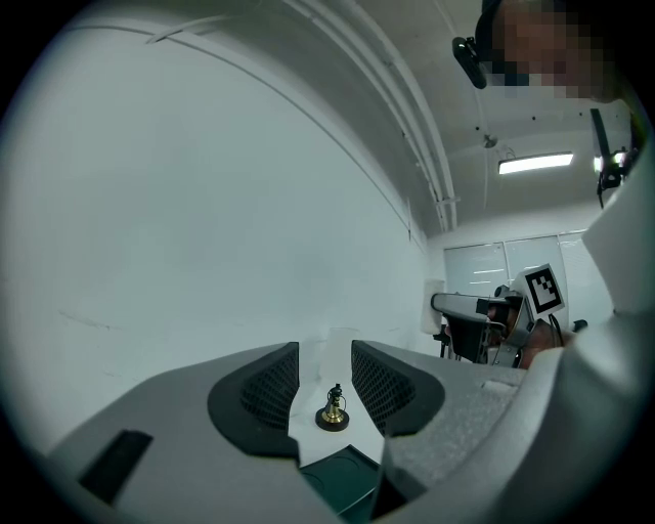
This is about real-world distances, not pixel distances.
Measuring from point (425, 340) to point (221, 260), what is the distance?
2.886 meters

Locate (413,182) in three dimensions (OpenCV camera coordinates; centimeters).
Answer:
(163.3, -153.1, 253.0)

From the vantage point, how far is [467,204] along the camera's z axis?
2.481 metres

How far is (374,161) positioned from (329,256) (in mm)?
1320

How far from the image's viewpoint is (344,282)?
771mm

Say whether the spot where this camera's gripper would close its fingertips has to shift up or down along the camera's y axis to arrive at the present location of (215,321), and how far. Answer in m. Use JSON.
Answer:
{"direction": "down", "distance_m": 0.110}

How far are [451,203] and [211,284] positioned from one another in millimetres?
2896

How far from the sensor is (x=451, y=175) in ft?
7.648

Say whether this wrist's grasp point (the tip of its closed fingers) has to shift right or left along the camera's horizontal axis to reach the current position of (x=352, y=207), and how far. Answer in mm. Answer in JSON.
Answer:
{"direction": "right", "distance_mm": 141}

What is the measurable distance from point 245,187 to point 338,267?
0.521 meters

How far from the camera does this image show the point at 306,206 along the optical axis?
63.9 centimetres

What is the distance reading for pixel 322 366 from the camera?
504 mm

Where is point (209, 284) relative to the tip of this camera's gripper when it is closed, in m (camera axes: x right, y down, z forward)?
(-0.332, 0.004, 0.249)

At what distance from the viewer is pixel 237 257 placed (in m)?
0.425

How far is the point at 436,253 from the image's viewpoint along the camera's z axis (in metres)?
2.708

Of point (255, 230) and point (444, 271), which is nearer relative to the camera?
point (255, 230)

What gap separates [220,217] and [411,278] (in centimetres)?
186.7

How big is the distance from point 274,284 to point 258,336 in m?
0.179

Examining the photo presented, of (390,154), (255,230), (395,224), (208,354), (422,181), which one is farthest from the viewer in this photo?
(422,181)

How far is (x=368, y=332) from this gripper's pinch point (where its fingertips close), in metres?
0.916

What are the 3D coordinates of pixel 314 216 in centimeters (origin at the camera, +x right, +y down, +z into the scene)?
(-6.0, -20.8, 67.1)

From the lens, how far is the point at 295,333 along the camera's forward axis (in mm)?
537

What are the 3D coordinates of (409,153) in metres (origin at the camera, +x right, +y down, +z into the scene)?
(1.359, -1.833, 2.077)

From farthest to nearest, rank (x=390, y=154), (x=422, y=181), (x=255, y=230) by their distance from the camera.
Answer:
(x=422, y=181) → (x=390, y=154) → (x=255, y=230)

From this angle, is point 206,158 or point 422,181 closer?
point 206,158

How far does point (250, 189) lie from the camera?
18.24 inches

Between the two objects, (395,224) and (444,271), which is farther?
(444,271)
